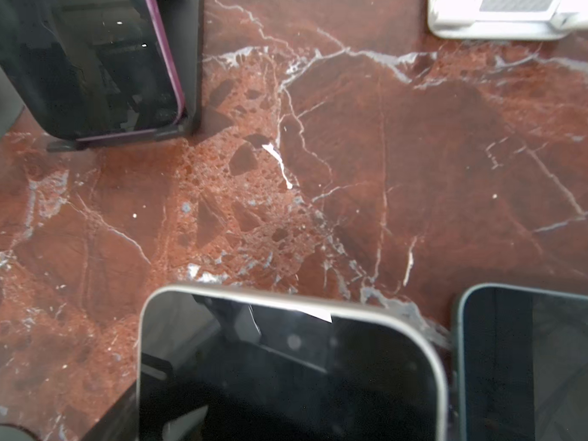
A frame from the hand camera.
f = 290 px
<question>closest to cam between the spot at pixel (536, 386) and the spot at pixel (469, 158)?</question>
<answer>The spot at pixel (536, 386), it seems.</answer>
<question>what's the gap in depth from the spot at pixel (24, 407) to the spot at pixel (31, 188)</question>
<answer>3.6 centimetres, approximately.</answer>
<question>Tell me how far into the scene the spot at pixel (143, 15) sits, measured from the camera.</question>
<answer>I'd say 10.3 centimetres.</answer>
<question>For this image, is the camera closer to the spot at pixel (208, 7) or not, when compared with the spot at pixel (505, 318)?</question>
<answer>No</answer>
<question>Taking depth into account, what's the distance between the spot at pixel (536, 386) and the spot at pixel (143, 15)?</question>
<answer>It comes to 18.3 centimetres.</answer>
